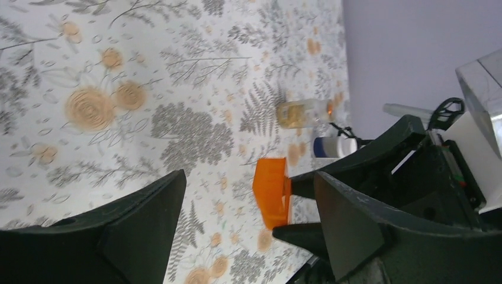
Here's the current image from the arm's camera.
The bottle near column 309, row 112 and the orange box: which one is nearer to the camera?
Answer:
the orange box
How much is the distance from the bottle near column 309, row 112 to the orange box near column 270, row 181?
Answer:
27.7 cm
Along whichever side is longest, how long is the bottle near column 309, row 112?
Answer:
9.9 cm
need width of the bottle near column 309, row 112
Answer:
4.7 cm
